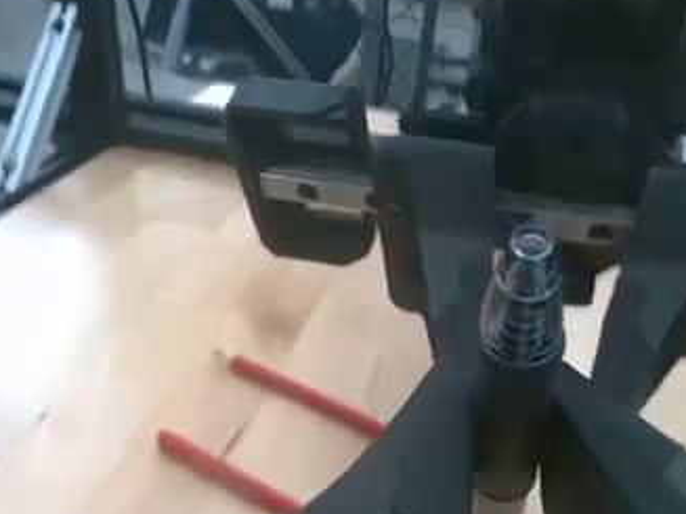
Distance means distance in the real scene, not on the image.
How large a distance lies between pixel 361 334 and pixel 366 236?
0.186m

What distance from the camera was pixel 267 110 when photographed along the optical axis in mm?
181

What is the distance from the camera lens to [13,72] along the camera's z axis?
68.3cm

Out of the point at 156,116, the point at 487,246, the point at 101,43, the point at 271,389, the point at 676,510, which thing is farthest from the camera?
the point at 156,116

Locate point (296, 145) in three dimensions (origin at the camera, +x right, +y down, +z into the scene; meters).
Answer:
(-0.012, -0.029, 0.188)

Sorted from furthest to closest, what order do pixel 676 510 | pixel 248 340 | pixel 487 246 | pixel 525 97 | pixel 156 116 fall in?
pixel 156 116
pixel 248 340
pixel 525 97
pixel 487 246
pixel 676 510

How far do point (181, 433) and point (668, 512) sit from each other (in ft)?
0.956

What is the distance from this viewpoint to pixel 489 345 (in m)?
0.082

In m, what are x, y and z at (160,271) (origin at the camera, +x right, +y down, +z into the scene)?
(-0.112, 0.010, 0.444)

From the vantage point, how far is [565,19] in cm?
16.6

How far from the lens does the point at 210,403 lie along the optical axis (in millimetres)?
342

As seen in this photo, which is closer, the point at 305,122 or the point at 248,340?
the point at 305,122

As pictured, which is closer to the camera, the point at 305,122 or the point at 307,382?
the point at 305,122

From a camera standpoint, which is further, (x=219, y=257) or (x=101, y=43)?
(x=101, y=43)

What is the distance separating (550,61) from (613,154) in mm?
30

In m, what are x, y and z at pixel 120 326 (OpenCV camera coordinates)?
(-0.121, 0.039, 0.394)

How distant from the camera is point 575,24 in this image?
0.166 metres

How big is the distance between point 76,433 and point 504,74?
9.92 inches

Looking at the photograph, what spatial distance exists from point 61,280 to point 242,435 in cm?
17.5

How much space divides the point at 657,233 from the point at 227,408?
243mm

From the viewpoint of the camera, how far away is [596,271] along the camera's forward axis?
182 millimetres

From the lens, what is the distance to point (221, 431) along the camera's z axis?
0.326 metres

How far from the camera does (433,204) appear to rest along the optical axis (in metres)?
0.161
